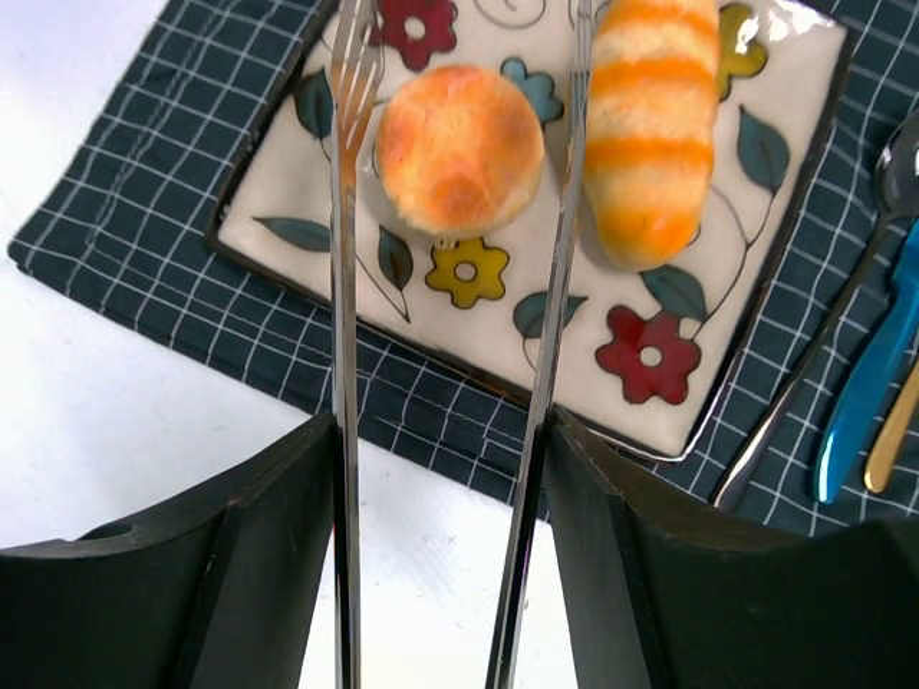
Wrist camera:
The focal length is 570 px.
From what you can see, is the round bun too wide to fit between fingers opened to 2 inches? Answer in JSON.
=> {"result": true}
Moving the checked placemat @ (144, 187) horizontally to reach the round bun: right or left? Answer in JSON.
=> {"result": "right"}
Seen in the photo, is the floral plate @ (280, 172) positioned left or right of the round bun? Answer in JSON.
=> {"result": "left"}
Going by the photo, to move the round bun to where the striped roll is, would you go right or left? Answer in JSON.
=> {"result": "right"}
